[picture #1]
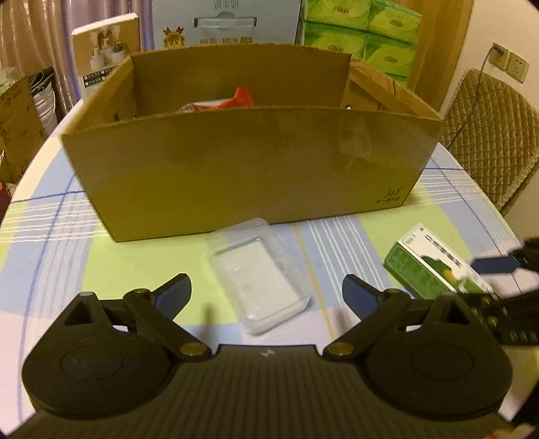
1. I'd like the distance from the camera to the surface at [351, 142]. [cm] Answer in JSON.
{"estimate_cm": 18.8}
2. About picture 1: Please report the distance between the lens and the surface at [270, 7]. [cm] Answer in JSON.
{"estimate_cm": 34.1}
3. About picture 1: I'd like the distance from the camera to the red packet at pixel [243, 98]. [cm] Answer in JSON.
{"estimate_cm": 23.8}
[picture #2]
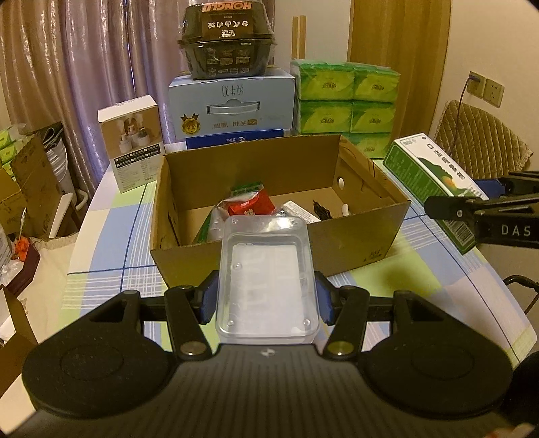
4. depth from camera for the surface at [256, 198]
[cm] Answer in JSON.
{"estimate_cm": 35.9}
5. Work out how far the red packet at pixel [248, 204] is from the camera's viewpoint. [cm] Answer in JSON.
{"estimate_cm": 36.1}
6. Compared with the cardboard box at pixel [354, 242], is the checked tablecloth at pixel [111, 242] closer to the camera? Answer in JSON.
{"estimate": false}
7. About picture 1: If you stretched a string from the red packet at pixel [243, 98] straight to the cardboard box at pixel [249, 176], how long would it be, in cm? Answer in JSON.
{"estimate_cm": 10.1}
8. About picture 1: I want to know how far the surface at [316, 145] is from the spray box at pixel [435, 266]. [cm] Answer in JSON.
{"estimate_cm": 14.8}
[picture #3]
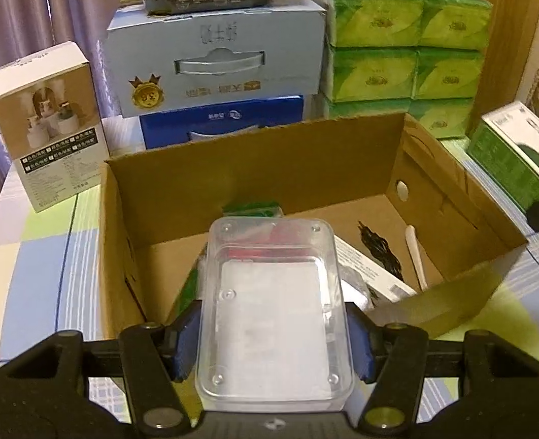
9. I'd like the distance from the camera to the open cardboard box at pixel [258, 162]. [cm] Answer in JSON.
{"estimate_cm": 38.8}
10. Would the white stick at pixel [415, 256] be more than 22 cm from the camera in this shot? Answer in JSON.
{"estimate": true}
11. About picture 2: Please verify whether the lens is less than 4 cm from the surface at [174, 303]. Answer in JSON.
{"estimate": false}
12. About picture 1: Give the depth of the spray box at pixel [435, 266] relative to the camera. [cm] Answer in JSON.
{"estimate_cm": 18.3}
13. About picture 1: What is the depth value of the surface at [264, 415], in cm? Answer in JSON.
{"estimate_cm": 3.9}
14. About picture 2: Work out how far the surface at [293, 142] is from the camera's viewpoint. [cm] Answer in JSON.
{"estimate_cm": 43.6}
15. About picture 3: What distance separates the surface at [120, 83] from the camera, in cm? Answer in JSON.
{"estimate_cm": 42.4}
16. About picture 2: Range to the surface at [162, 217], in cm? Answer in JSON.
{"estimate_cm": 30.4}
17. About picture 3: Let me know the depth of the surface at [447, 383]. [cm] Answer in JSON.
{"estimate_cm": 30.8}
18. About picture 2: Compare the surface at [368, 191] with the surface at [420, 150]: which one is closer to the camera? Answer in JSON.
{"estimate": "surface at [420, 150]"}
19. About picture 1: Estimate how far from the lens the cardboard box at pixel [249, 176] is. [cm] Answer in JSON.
{"estimate_cm": 19.2}
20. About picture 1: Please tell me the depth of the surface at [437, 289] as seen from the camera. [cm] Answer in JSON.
{"estimate_cm": 17.7}
